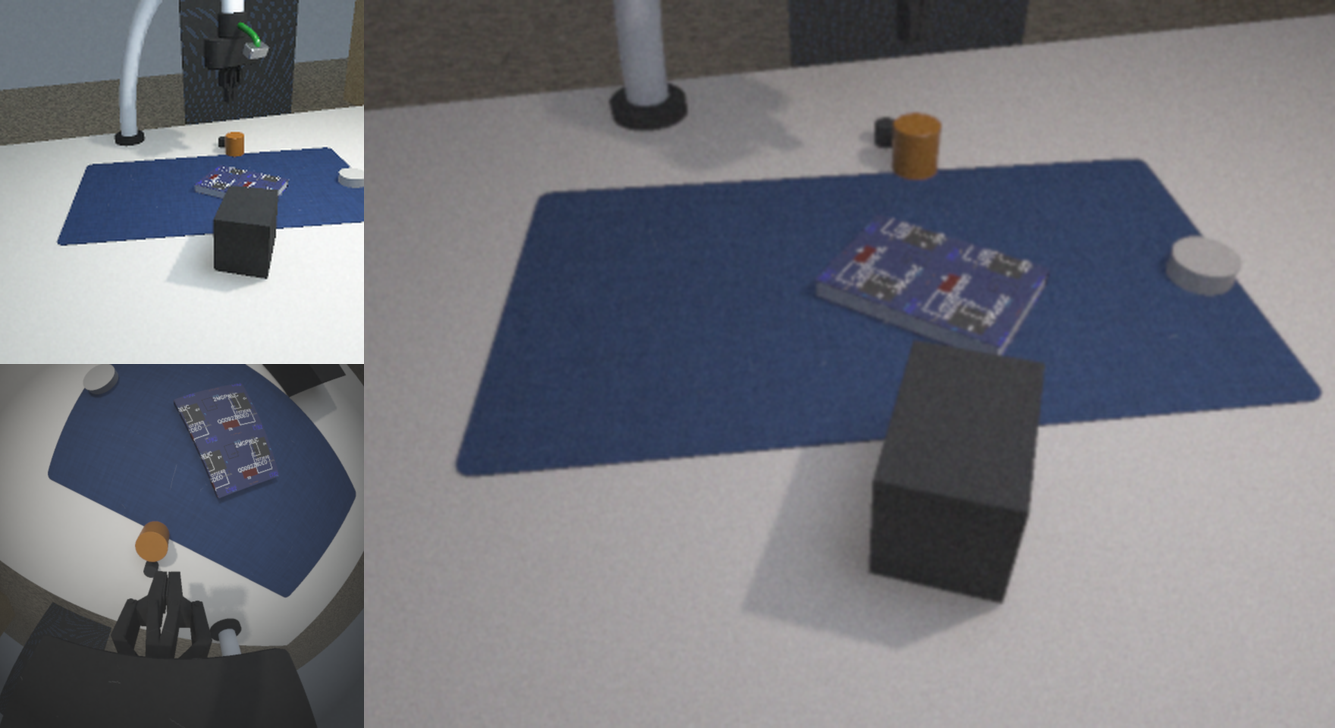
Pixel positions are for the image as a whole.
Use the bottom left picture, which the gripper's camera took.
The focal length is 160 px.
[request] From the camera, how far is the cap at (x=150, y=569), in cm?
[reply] It's roughly 29.2 cm from the lens.
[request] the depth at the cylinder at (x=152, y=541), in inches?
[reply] About 9.3 in from the camera.
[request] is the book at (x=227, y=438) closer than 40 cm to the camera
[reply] Yes
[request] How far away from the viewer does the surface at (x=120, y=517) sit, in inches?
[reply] Estimated at 10.8 in.
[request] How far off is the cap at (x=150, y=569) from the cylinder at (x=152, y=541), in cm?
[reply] Roughly 7.5 cm in a straight line.
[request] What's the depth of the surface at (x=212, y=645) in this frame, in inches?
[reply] It's roughly 60.2 in from the lens.
